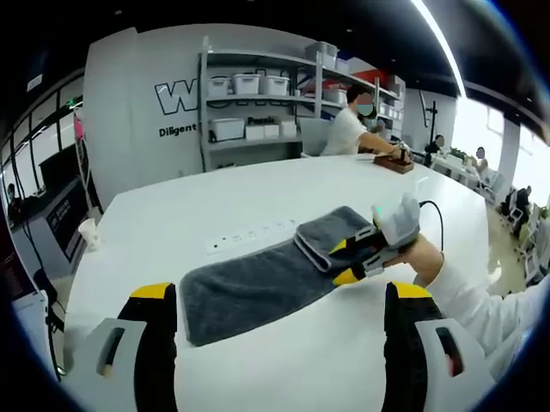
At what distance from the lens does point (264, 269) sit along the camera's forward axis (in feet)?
1.159

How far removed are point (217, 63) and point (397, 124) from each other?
4.284 meters

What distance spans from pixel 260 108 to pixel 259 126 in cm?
56.8

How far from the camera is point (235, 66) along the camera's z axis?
197.0 centimetres

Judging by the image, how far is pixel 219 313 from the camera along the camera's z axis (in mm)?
257

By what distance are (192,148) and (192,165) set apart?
0.819 ft

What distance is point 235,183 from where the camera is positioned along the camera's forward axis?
78.2 centimetres

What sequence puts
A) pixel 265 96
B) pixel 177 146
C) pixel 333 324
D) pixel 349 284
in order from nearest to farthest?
pixel 333 324, pixel 349 284, pixel 265 96, pixel 177 146

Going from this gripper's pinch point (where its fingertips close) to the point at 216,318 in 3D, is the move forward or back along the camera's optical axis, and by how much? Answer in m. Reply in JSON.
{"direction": "forward", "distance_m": 0.123}

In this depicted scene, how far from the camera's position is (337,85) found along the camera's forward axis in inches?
108.85

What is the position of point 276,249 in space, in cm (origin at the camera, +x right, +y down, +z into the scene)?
(-0.6, 9.9, 40.9)

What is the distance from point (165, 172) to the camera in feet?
7.126

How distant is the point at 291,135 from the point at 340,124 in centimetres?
129.3

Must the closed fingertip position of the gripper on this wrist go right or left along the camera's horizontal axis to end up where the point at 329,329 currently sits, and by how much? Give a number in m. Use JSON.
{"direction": "right", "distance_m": 0.088}

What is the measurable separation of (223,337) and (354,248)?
0.968 feet

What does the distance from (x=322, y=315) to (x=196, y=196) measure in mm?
606

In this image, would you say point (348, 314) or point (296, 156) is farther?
point (296, 156)

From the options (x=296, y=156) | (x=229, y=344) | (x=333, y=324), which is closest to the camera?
(x=229, y=344)

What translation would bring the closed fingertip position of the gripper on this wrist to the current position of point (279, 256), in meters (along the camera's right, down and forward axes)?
(0.005, 0.059, 0.263)

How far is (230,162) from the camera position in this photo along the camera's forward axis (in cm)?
254.2

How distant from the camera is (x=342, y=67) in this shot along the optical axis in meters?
2.144

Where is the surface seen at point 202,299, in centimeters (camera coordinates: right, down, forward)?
(-13.6, 16.7, 27.4)

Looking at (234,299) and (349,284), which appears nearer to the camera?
(234,299)

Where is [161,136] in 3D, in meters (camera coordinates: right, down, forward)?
(-1.563, -0.928, 1.928)

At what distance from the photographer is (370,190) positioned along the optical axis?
75.8cm

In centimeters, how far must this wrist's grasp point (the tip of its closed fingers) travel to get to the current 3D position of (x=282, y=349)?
19.3

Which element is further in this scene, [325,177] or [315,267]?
[325,177]
